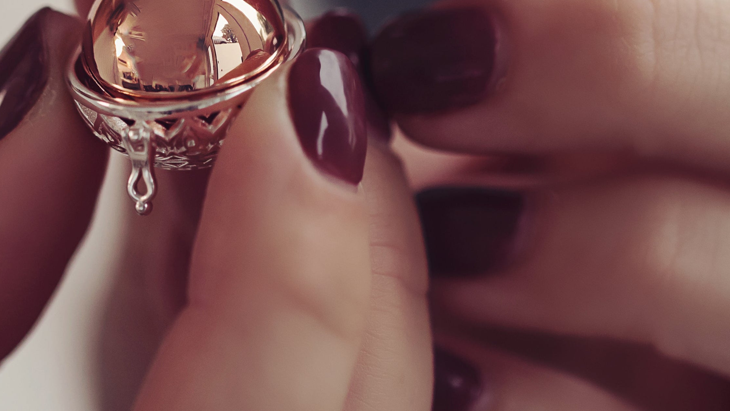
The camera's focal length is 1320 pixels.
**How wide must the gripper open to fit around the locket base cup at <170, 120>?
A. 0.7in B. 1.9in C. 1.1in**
A

